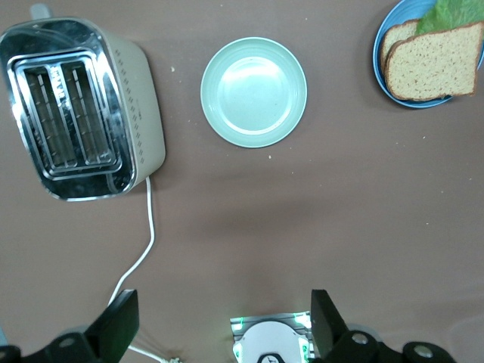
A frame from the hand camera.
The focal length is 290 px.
| foreground pick, the blue plate near (254, 88) vs the toaster | The toaster. |
| object width the blue plate near (254, 88) | 8 in. |
| the slice near (431, 66) camera range | 20 in. |
